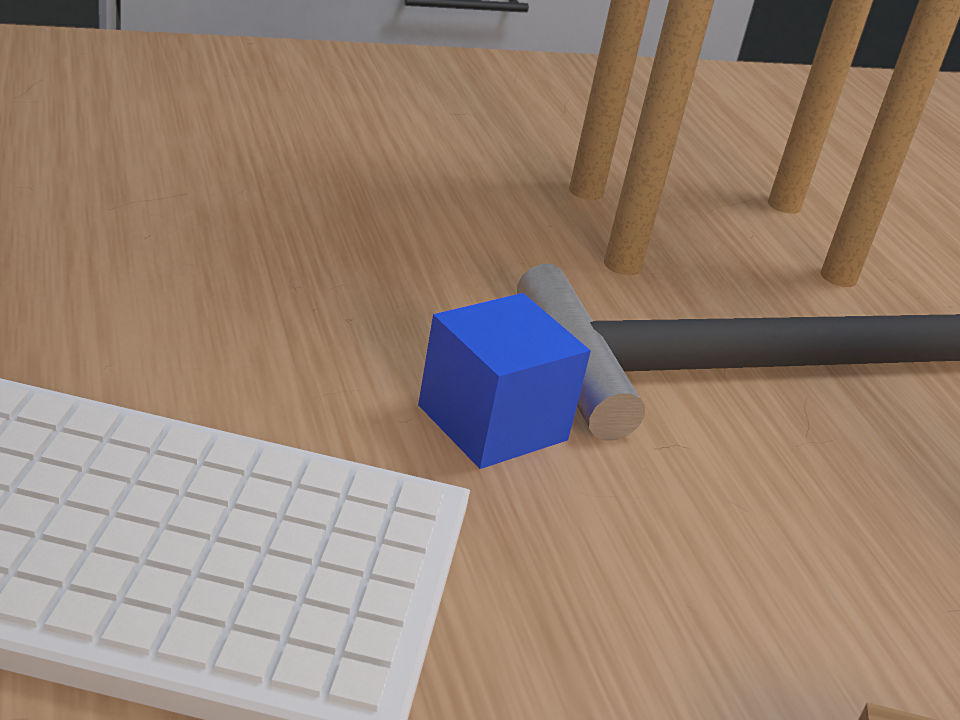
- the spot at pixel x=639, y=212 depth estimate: 667 millimeters
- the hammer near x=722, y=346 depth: 606 millimeters
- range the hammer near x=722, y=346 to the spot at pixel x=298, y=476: 231 millimeters
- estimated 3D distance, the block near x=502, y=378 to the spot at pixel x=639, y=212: 201 millimeters
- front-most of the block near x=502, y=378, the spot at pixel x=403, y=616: the spot at pixel x=403, y=616
